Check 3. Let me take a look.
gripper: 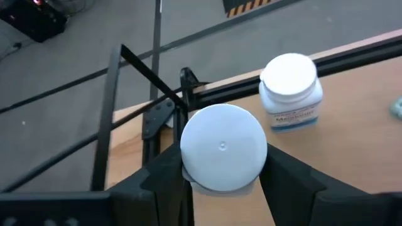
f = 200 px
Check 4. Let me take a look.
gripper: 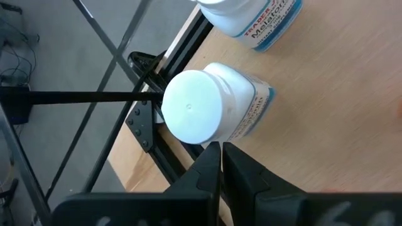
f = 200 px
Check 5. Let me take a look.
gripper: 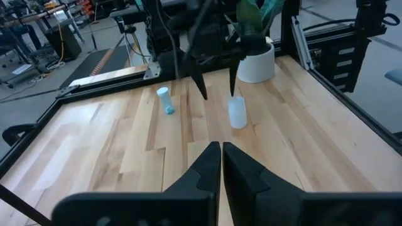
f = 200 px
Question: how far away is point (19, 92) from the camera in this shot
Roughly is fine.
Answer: Somewhere near 3.0 m.

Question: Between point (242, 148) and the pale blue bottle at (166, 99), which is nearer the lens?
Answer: Pretty sure it's point (242, 148).

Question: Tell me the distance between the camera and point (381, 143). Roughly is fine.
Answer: Somewhere near 0.3 m.

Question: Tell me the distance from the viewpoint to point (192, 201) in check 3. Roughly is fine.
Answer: Approximately 0.2 m.

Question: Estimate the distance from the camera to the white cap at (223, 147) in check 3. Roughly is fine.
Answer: Its depth is about 0.1 m.

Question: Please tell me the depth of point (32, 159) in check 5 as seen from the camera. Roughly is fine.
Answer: About 0.5 m.

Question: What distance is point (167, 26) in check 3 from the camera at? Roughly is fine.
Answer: I'd estimate 1.7 m.

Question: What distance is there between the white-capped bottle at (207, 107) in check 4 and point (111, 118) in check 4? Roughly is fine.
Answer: It's about 1.7 m.

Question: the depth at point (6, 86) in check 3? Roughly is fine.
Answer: Close to 2.4 m.

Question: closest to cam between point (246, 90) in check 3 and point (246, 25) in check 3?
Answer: The nearer one is point (246, 90) in check 3.

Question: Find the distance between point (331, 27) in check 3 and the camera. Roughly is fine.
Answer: I'd say 1.2 m.

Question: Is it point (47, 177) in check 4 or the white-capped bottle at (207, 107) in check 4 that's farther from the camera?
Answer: point (47, 177) in check 4

